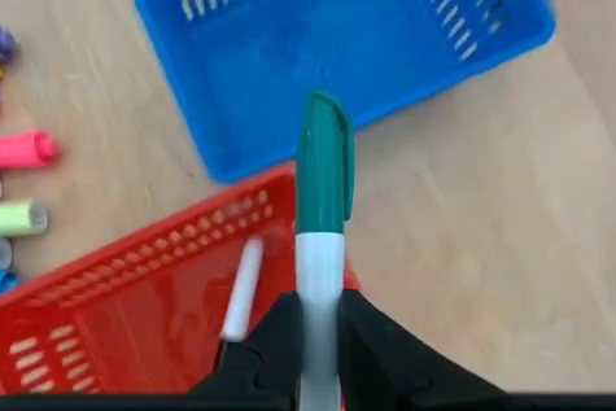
Prompt: Tell me the distance from the viewpoint to the green cap near column 326, row 147.
Response: 99 mm

Prompt: Actual length of the green cap near column 326, row 147, please.
Response: 33 mm

